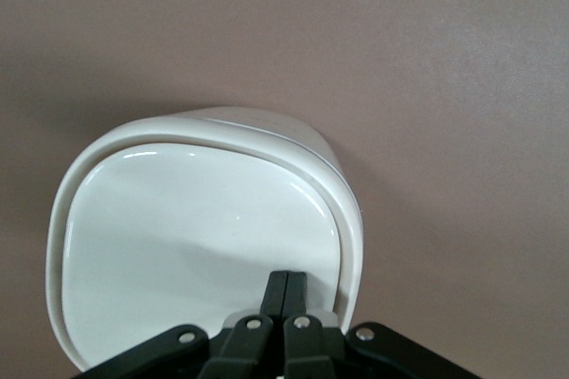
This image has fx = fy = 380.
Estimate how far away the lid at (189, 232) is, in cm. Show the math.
Real size ~ 12.5 cm
Opposite edges: (48, 254), (356, 207)
Size in pixels = sqrt((356 - 48)**2 + (254 - 207)**2) = 312 px
Depth = focal length * real size / size in pixels = 380 * 12.5 / 312 = 15.2 cm
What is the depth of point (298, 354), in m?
0.09
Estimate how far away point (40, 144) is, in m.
0.27
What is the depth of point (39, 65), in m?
0.26
